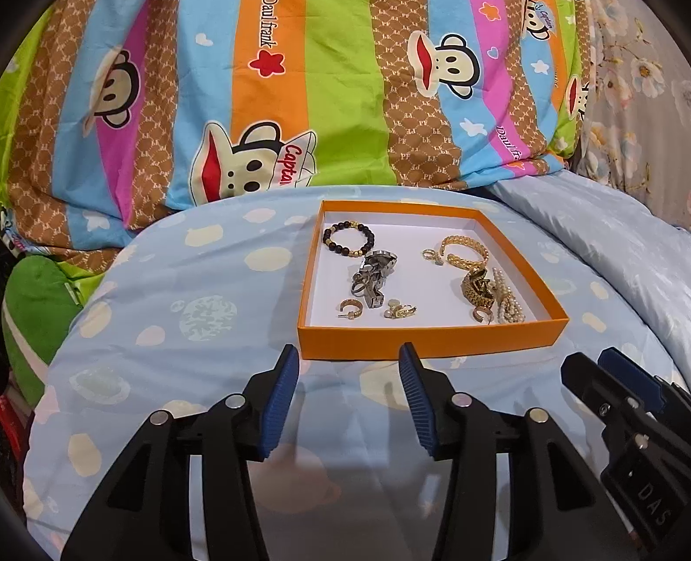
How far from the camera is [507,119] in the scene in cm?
51.2

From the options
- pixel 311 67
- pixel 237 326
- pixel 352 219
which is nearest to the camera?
pixel 237 326

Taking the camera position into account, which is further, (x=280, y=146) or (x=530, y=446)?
(x=280, y=146)

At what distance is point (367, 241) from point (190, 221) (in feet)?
0.833

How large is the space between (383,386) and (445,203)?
0.346 m

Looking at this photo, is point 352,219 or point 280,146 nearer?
point 352,219

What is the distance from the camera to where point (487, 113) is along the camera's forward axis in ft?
1.551

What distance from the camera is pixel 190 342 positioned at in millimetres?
176

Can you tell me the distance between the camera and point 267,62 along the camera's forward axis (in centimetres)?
34.8

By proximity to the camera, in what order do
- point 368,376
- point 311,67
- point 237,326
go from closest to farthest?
point 368,376, point 237,326, point 311,67

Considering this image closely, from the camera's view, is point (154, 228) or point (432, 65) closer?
point (154, 228)

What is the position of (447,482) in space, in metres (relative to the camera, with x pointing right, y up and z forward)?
(0.054, -0.109, 0.106)

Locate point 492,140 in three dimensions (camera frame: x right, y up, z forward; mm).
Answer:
(335, 320, 486)

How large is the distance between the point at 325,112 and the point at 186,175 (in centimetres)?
25.8

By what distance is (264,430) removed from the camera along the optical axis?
68 millimetres

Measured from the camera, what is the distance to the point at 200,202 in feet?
1.279

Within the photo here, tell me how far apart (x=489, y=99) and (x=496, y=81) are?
81 mm

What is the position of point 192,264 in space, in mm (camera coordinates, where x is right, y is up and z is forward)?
(-160, 16, 249)

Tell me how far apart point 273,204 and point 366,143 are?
8.02 inches

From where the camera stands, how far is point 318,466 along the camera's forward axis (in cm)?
11.7

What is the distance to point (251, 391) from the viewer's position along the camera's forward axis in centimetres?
8.4

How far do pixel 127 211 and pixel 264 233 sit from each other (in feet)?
1.062

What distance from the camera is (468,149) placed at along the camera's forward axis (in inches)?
17.65
